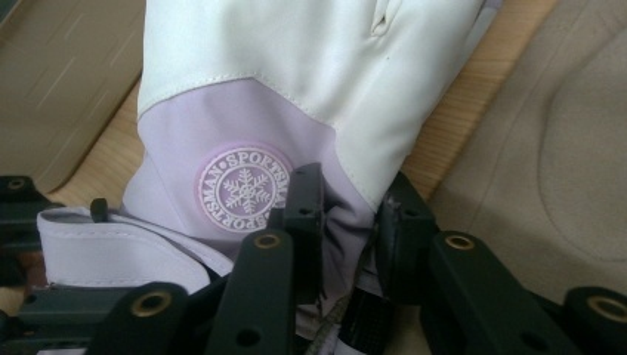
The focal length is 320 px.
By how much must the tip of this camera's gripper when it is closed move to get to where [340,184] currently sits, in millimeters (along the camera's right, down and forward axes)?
(-1, -5, -19)

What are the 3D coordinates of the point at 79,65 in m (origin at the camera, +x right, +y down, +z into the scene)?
(-0.145, -0.069, 0.198)

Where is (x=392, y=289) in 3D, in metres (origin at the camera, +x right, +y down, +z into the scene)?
(0.020, 0.028, 0.080)

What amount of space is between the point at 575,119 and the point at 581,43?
0.100ft

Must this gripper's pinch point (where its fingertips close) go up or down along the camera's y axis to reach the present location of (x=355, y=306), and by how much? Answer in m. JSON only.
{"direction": "down", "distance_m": 0.031}

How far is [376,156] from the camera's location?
89mm

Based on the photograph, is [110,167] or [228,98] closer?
[228,98]

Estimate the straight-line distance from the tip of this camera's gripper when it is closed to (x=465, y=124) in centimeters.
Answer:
5.6

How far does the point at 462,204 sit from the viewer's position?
4.42 inches

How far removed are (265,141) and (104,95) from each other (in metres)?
0.185

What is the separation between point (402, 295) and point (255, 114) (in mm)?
61

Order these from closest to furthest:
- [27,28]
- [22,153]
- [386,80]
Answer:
1. [386,80]
2. [27,28]
3. [22,153]

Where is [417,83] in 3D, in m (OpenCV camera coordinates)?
(0.028, -0.025, 0.085)

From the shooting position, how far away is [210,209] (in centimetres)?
9.3

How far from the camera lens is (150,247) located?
0.093 meters

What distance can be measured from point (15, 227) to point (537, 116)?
0.654 feet

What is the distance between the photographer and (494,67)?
0.125 meters

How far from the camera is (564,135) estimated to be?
106mm

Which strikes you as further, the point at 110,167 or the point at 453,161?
the point at 110,167

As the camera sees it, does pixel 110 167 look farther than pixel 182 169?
Yes

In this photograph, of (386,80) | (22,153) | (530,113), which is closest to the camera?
(386,80)

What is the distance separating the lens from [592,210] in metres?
0.096

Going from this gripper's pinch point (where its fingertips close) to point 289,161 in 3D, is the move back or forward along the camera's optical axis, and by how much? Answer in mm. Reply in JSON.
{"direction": "back", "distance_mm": 17}

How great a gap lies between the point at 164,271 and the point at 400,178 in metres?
0.074

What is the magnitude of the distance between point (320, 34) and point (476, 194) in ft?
0.245

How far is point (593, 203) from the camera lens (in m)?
0.097

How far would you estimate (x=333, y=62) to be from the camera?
0.090 meters
